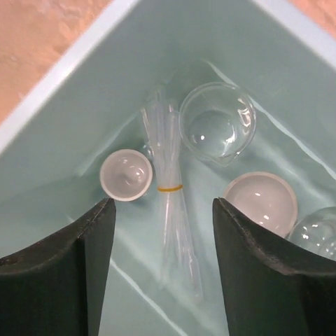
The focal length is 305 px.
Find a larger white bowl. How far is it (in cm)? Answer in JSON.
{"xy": [261, 200], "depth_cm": 27.0}
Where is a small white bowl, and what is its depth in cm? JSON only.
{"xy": [127, 176], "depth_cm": 26.7}
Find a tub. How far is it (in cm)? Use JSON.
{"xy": [4, 155], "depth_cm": 16.6}
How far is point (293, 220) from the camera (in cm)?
25.9
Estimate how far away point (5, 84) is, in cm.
32.0
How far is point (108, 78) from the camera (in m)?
0.188
